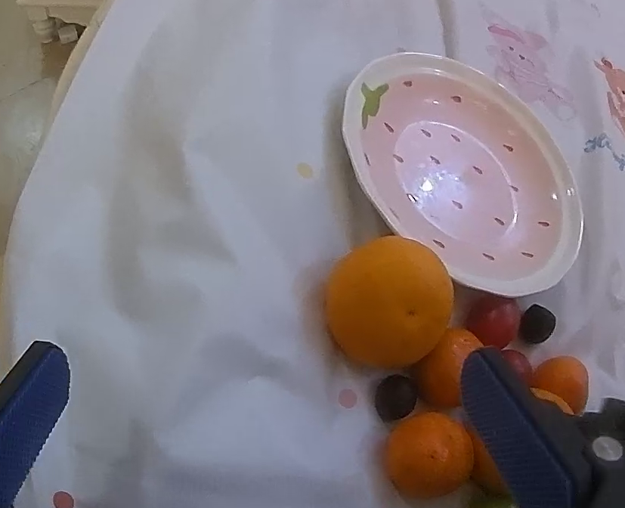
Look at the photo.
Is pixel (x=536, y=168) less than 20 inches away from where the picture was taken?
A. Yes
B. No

A

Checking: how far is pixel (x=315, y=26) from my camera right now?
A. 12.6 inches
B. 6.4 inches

A

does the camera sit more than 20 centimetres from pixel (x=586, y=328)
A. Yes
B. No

A

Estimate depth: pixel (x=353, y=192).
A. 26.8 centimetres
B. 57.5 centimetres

A

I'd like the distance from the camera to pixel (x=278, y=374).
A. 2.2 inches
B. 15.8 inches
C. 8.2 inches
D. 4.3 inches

C

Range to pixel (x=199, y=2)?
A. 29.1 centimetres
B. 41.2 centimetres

A

